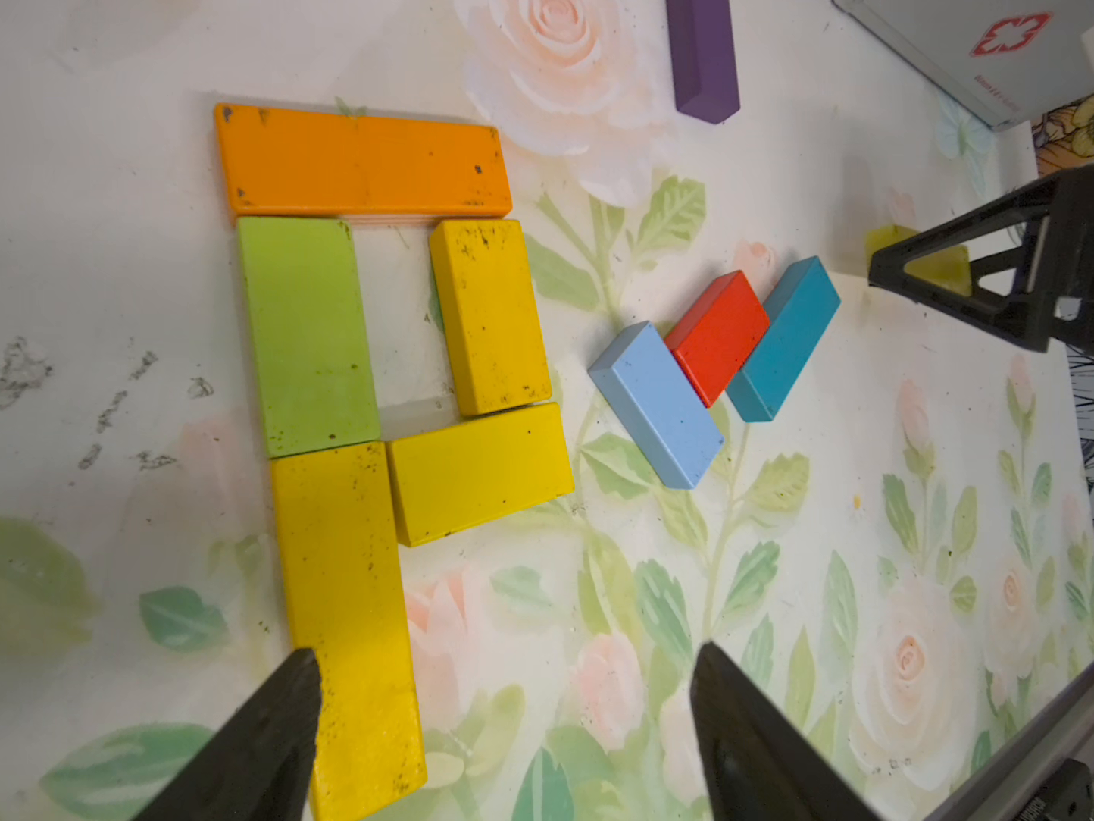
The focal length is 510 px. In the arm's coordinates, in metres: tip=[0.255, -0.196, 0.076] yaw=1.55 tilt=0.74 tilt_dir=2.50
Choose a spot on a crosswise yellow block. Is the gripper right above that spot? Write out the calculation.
Crosswise yellow block: at (481, 474)
Going straight down, the gripper lands at: (403, 589)
Error right in the picture ≈ 0.019 m
Error up in the picture ≈ 0.032 m
Picture right, in the arm's axes = (cos(yaw), sin(yaw)) = (cos(1.55), sin(1.55)) = (0.021, 1.000)
Picture up, in the arm's axes = (-sin(yaw), cos(yaw)) = (-1.000, 0.021)
Move = error right × picture right + error up × picture up = 0.019 × (0.021, 1.000) + 0.032 × (-1.000, 0.021) = (-0.032, 0.020) m
Target = tip + move = (0.255, -0.196) + (-0.032, 0.020) = (0.223, -0.176) m
Length of the move = √((-0.032)² + 0.020²) = 0.038 m
Lined up (within 0.02 m)? 0.038 ≥ 0.02, so no
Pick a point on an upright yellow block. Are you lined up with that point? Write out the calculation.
Upright yellow block: at (489, 316)
Going straight down, the gripper lands at: (403, 589)
Error right in the picture ≈ 0.022 m
Error up in the picture ≈ 0.080 m
Picture right, in the arm's axes = (cos(yaw), sin(yaw)) = (cos(1.55), sin(1.55)) = (0.021, 1.000)
Picture up, in the arm's axes = (-sin(yaw), cos(yaw)) = (-1.000, 0.021)
Move = error right × picture right + error up × picture up = 0.022 × (0.021, 1.000) + 0.080 × (-1.000, 0.021) = (-0.080, 0.024) m
Target = tip + move = (0.255, -0.196) + (-0.080, 0.024) = (0.175, -0.172) m
Length of the move = √((-0.080)² + 0.024²) = 0.084 m
Lined up (within 0.02 m)? 0.084 ≥ 0.02, so no
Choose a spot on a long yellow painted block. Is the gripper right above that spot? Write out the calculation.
Long yellow painted block: at (348, 627)
Going straight down, the gripper lands at: (403, 589)
Error right in the picture ≈ -0.020 m
Error up in the picture ≈ -0.004 m
Picture right, in the arm's axes = (cos(yaw), sin(yaw)) = (cos(1.55), sin(1.55)) = (0.021, 1.000)
Picture up, in the arm's axes = (-sin(yaw), cos(yaw)) = (-1.000, 0.021)
Move = error right × picture right + error up × picture up = -0.020 × (0.021, 1.000) + (-0.004) × (-1.000, 0.021) = (0.004, -0.020) m
Target = tip + move = (0.255, -0.196) + (0.004, -0.020) = (0.259, -0.216) m
Length of the move = √(0.004² + (-0.020)²) = 0.02040 m
Lined up (within 0.02 m)? 0.02040 ≥ 0.02, so no
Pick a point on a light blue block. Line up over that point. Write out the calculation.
Light blue block: at (655, 405)
Going straight down, the gripper lands at: (403, 589)
Error right in the picture ≈ 0.095 m
Error up in the picture ≈ 0.055 m
Picture right, in the arm's axes = (cos(yaw), sin(yaw)) = (cos(1.55), sin(1.55)) = (0.021, 1.000)
Picture up, in the arm's axes = (-sin(yaw), cos(yaw)) = (-1.000, 0.021)
Move = error right × picture right + error up × picture up = 0.095 × (0.021, 1.000) + 0.055 × (-1.000, 0.021) = (-0.053, 0.096) m
Target = tip + move = (0.255, -0.196) + (-0.053, 0.096) = (0.202, -0.100) m
Length of the move = √((-0.053)² + 0.096²) = 0.110 m
Lined up before moving (within 0.02 m)? 0.110 ≥ 0.02, so no
